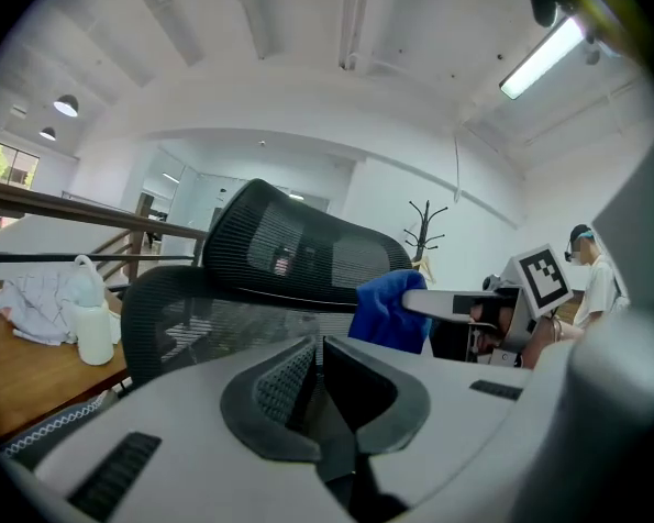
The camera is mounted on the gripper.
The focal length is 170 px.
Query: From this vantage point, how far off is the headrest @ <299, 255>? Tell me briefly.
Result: The camera is separated from the headrest @ <299, 255> by 23.4 centimeters.
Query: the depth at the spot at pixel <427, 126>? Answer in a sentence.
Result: The photo places the spot at pixel <427, 126> at a depth of 140.8 centimeters.
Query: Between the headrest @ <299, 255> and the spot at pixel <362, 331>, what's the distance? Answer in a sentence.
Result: Measured in 3D, the distance from the headrest @ <299, 255> to the spot at pixel <362, 331> is 13.1 centimeters.
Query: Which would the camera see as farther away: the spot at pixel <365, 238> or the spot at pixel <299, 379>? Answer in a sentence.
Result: Between the spot at pixel <365, 238> and the spot at pixel <299, 379>, the object deeper in the scene is the spot at pixel <365, 238>.
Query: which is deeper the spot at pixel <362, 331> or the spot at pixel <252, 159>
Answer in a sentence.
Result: As for the spot at pixel <362, 331> and the spot at pixel <252, 159>, the farther away is the spot at pixel <252, 159>.
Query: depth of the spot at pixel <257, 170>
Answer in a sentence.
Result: The spot at pixel <257, 170> lies at roughly 302.6 centimeters from the camera.
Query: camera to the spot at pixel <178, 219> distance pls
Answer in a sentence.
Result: The camera sees the spot at pixel <178, 219> at a depth of 283.3 centimeters.
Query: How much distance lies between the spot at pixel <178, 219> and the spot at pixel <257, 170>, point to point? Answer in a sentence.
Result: From the spot at pixel <178, 219> to the spot at pixel <257, 170> it is 209.3 centimeters.
